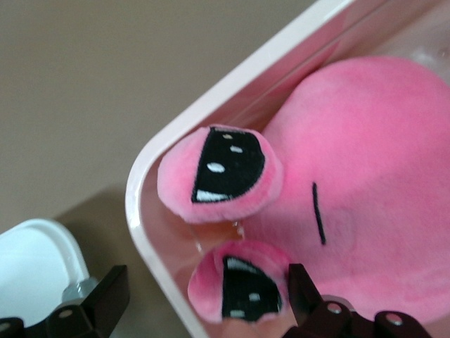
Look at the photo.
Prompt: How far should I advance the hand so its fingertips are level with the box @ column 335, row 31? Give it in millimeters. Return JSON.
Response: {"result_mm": 7}

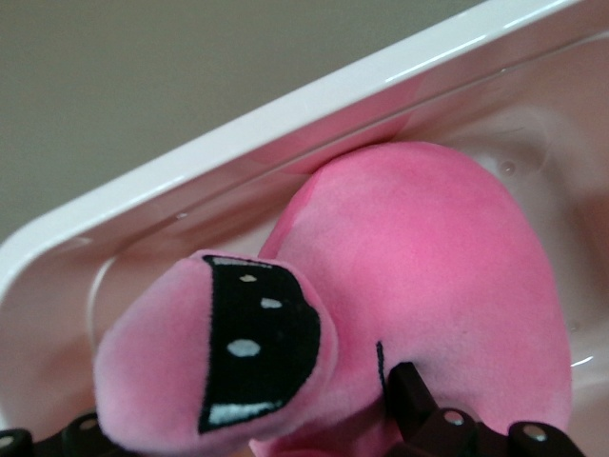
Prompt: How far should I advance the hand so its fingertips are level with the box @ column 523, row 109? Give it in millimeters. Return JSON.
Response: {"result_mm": 85}

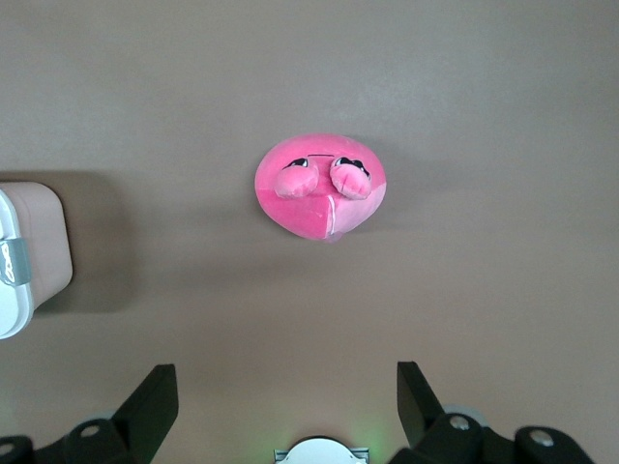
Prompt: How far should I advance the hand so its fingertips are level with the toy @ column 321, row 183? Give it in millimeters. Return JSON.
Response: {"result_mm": 310}

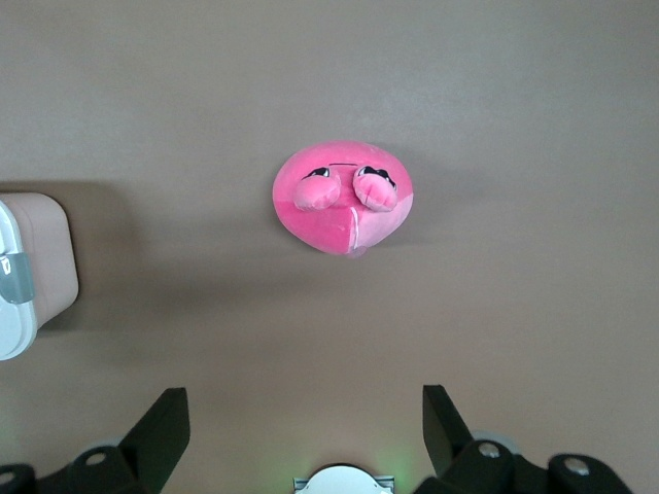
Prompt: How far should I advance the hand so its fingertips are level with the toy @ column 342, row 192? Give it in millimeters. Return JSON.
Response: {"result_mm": 307}

